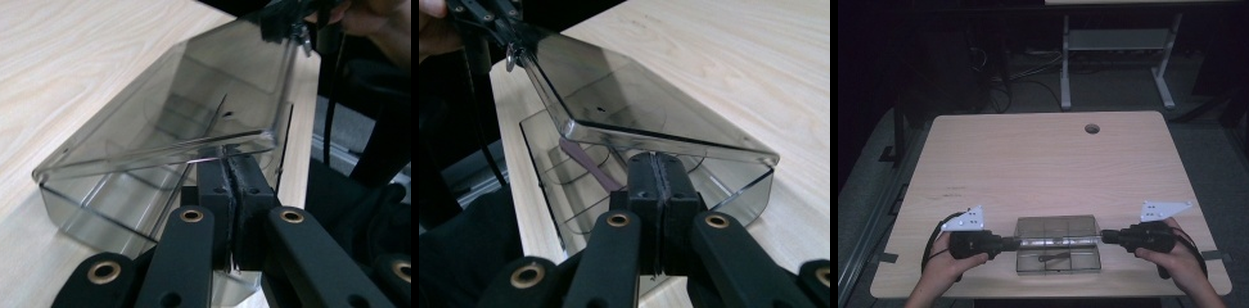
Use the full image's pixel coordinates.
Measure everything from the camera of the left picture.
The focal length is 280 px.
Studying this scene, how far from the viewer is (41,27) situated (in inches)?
12.51

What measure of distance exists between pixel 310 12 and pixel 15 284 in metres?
0.288

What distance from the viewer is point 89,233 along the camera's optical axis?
0.164 meters

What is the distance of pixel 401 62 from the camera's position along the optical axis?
0.349 metres

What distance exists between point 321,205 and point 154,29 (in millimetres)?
339

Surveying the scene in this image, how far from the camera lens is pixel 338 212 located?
389mm

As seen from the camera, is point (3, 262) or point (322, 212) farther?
point (322, 212)

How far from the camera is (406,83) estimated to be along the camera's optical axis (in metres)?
0.404

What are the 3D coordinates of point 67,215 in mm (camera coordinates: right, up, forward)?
(-81, -36, 160)

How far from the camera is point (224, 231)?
0.077 metres

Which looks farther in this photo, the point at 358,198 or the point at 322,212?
the point at 358,198

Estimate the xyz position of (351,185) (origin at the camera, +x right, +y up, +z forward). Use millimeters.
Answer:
(228, -49, 441)

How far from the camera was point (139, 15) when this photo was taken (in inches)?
15.97

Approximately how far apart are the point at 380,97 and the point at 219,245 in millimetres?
411

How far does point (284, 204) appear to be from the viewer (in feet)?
0.784

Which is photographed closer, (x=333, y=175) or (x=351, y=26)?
(x=351, y=26)

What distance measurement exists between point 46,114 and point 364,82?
40.0 centimetres
